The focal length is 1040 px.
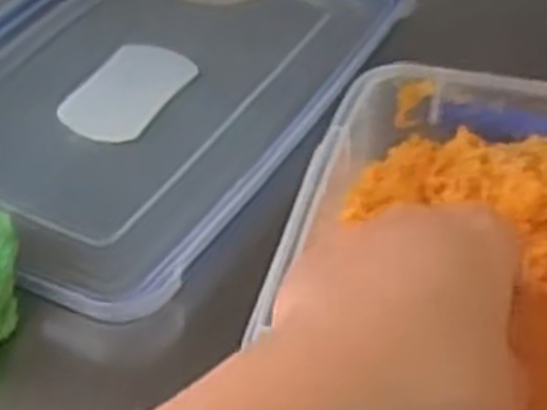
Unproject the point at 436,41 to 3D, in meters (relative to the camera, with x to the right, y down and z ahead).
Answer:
(0.134, -0.136, 0.883)

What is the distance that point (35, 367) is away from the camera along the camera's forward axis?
1.712 feet

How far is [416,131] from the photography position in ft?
1.688

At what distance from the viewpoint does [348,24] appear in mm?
723

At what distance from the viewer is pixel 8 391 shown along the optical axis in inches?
20.25

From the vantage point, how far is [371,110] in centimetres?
49.3

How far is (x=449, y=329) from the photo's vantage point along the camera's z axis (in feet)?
0.977

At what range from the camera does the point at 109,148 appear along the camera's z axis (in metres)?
0.625

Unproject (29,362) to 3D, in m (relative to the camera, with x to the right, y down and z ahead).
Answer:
(-0.125, 0.080, 0.522)

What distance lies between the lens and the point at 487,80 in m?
0.496

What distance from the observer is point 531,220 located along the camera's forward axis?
17.33 inches
